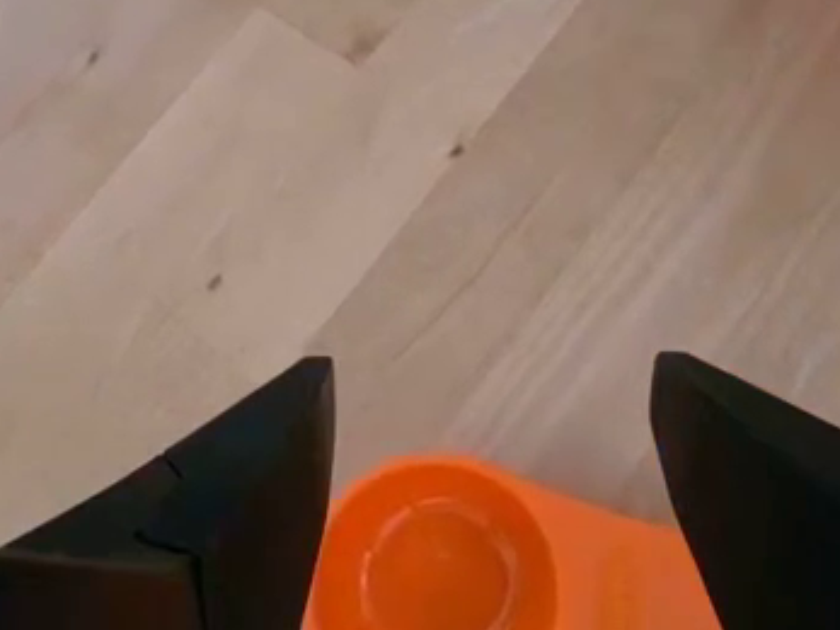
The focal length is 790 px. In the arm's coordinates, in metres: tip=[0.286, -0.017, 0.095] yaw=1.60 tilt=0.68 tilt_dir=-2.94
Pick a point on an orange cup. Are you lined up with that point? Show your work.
Orange cup: at (492, 587)
Going straight down, the gripper lands at: (520, 458)
Offset right in the image ≈ -0.008 m
Offset up in the image ≈ -0.032 m
Image right, in the arm's axes = (cos(yaw), sin(yaw)) = (cos(1.60), sin(1.60)) = (-0.029, 1.000)
Image up, in the arm's axes = (-sin(yaw), cos(yaw)) = (-1.000, -0.029)
Move = offset right * image right + offset up * image up = -0.008 * (-0.029, 1.000) + (-0.032) * (-1.000, -0.029) = (0.032, -0.007) m
New position = tip + move = (0.286, -0.017) + (0.032, -0.007) = (0.318, -0.024) m
Distance to move = sqrt(0.032^2 + (-0.007)^2) = 0.033 m
Lined up (within 0.02 m)? 0.033 >= 0.02, so no
